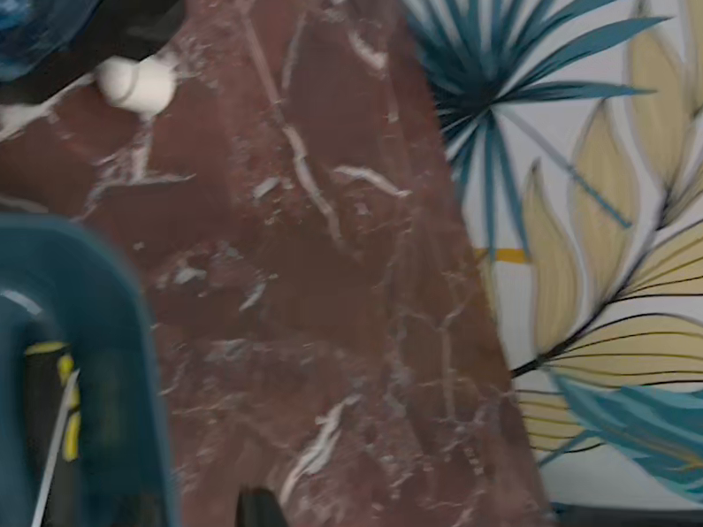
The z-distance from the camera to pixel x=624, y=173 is 29.1 inches.
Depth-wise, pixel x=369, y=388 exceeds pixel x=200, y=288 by 5.2 inches.
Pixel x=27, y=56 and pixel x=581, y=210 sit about 26.5 inches from each other.
